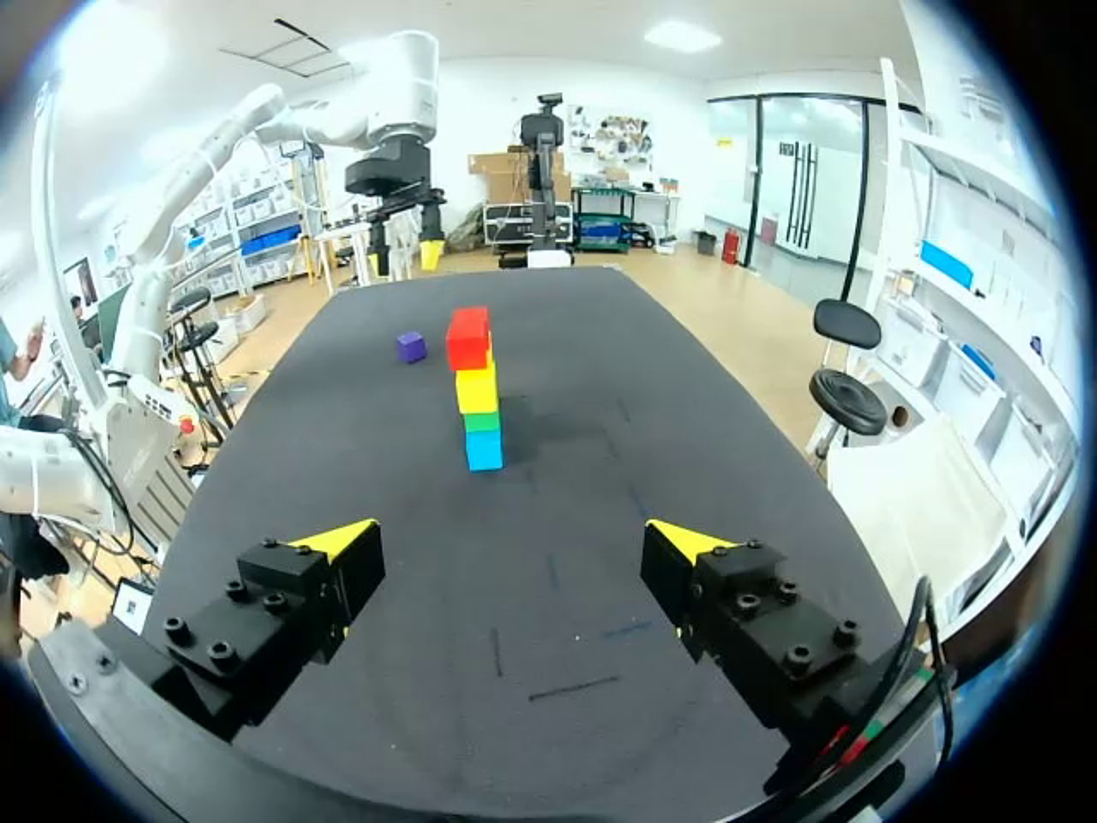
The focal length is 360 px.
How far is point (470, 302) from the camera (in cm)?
64.7
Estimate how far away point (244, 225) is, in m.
3.17
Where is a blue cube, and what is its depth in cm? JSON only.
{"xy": [482, 444], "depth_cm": 30.9}
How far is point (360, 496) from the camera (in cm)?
29.5
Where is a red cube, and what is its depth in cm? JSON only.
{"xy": [470, 326], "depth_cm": 28.8}
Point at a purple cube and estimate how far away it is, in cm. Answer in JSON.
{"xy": [408, 343], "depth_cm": 46.4}
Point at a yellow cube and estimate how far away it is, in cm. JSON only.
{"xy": [477, 393], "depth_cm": 28.5}
